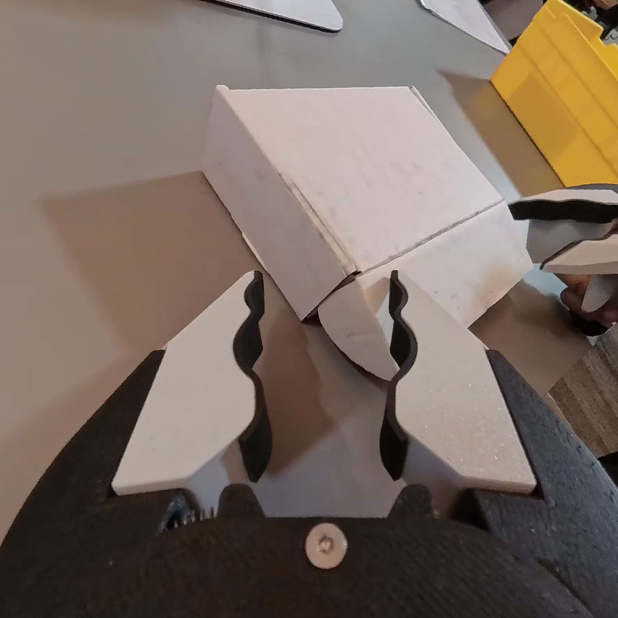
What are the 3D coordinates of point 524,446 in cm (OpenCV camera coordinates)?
(4.3, 2.7, 6.5)

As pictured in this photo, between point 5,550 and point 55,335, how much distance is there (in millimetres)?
100

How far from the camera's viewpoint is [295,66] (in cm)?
28.6

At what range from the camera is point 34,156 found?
6.50 inches

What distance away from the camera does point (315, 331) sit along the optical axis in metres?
0.188

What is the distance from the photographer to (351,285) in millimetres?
146

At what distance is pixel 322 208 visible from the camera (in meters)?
0.150

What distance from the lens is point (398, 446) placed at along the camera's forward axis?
7.1 centimetres

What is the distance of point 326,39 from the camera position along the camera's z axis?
1.075ft

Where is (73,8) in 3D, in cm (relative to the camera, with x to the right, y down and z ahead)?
(-13.4, -17.3, 21.1)

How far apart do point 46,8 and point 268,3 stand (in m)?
0.176

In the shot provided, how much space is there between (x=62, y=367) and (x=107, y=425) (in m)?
0.078

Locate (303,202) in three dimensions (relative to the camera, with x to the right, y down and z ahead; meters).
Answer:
(-0.001, -0.045, 0.148)

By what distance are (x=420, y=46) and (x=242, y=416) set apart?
0.519m

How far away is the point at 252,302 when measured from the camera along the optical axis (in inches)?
4.70

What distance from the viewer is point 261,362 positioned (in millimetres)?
168

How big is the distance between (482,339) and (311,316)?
0.141 metres

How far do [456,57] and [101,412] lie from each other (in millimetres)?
592
